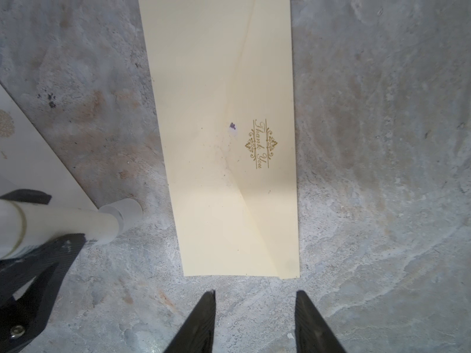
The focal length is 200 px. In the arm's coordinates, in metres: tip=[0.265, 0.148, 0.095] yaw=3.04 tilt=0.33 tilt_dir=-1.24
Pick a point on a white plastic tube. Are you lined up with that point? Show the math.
White plastic tube: pixel (16, 226)
Where the gripper would land: (262, 236)
Offset right in the image ~ -0.098 m
Offset up in the image ~ 0.037 m
Image right, in the arm's axes = (cos(yaw), sin(yaw)) = (cos(3.04), sin(3.04)) = (-0.995, 0.101)
Image up, in the arm's axes = (-sin(yaw), cos(yaw)) = (-0.101, -0.995)
Move = offset right * image right + offset up * image up = -0.098 * (-0.995, 0.101) + 0.037 * (-0.101, -0.995) = (0.094, -0.047) m
Target = tip + move = (0.265, 0.148) + (0.094, -0.047) = (0.359, 0.101) m
Distance to move = sqrt(0.094**2 + (-0.047)**2) = 0.105 m
Lined up (within 0.02 m)? 0.105 >= 0.02, so no
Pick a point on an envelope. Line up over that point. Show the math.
Envelope: pixel (220, 46)
Where the gripper would land: (262, 236)
Offset right in the image ~ -0.033 m
Offset up in the image ~ 0.141 m
Image right, in the arm's axes = (cos(yaw), sin(yaw)) = (cos(3.04), sin(3.04)) = (-0.995, 0.101)
Image up, in the arm's axes = (-sin(yaw), cos(yaw)) = (-0.101, -0.995)
Move = offset right * image right + offset up * image up = -0.033 * (-0.995, 0.101) + 0.141 * (-0.101, -0.995) = (0.019, -0.144) m
Target = tip + move = (0.265, 0.148) + (0.019, -0.144) = (0.284, 0.004) m
Distance to move = sqrt(0.019**2 + (-0.144)**2) = 0.145 m
Lined up already (within 0.02 m)? 0.145 >= 0.02, so no
